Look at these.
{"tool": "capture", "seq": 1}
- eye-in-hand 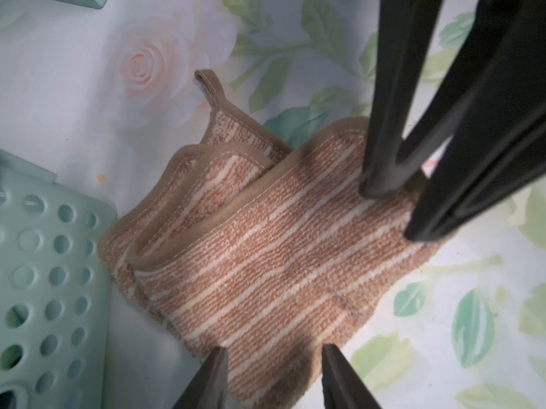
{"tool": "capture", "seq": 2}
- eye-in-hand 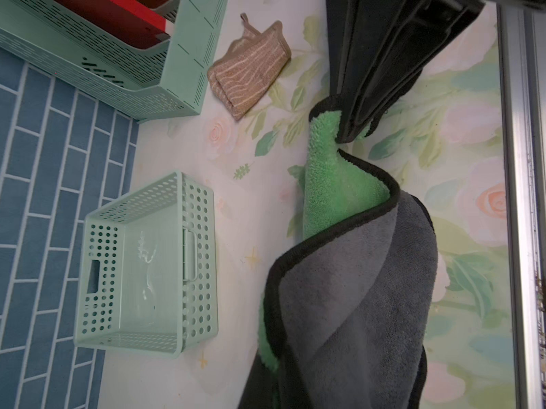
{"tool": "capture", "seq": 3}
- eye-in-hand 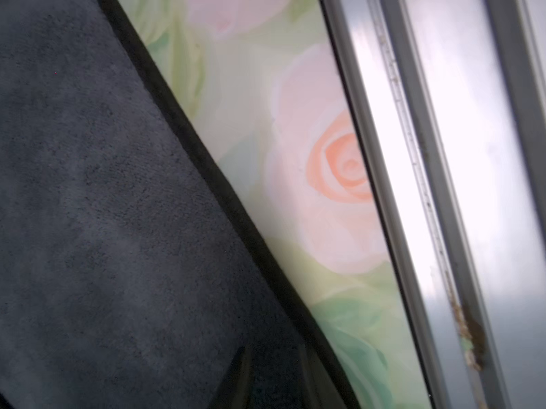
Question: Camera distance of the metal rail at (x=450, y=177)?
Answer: about 7.9 centimeters

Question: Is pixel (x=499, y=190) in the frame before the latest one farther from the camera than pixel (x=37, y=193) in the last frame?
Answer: yes

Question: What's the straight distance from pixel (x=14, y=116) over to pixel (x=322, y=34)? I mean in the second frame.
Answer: about 57.8 centimeters

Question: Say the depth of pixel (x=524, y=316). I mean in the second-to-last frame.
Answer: about 18.9 centimeters

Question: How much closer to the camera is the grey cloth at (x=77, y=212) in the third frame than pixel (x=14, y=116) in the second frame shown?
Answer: 31.9 centimeters

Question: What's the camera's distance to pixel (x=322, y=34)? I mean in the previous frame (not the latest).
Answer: about 35.3 centimeters

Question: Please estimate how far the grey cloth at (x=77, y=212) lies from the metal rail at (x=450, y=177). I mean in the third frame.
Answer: about 17.6 centimeters

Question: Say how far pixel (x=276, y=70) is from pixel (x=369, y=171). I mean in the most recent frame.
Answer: about 5.2 centimeters

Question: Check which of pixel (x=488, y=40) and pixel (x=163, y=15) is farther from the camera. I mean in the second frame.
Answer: pixel (x=163, y=15)

